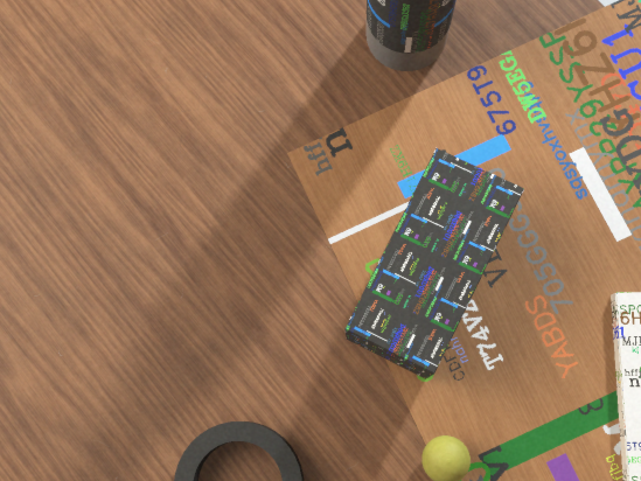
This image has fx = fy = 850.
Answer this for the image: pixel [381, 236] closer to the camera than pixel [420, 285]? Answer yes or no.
No.
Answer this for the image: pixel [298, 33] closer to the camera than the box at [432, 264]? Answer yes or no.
No.
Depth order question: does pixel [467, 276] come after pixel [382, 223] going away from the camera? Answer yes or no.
No.
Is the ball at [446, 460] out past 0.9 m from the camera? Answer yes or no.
No.
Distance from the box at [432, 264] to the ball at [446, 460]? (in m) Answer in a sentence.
I'd say 0.161 m.
